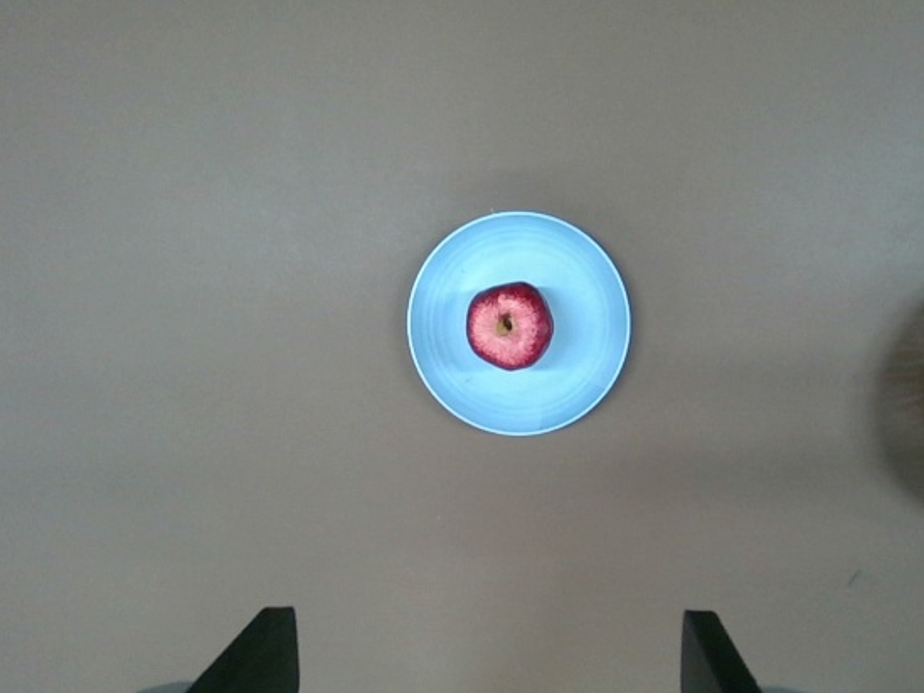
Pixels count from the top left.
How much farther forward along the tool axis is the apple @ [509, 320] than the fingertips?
About 14.5 in, forward only.
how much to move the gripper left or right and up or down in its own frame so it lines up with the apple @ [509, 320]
You'd move 0.3 in left and 3.8 in up.
